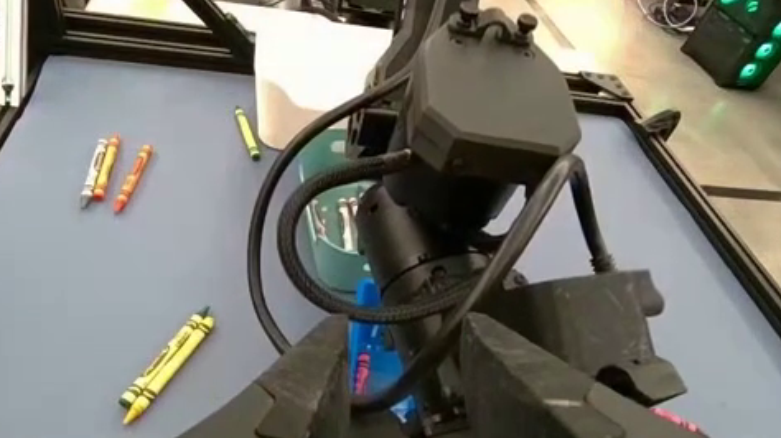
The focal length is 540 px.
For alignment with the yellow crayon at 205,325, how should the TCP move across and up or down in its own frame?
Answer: Left: 11.8 centimetres / down: 12.7 centimetres
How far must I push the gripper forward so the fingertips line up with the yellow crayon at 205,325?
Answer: About 24.6 centimetres
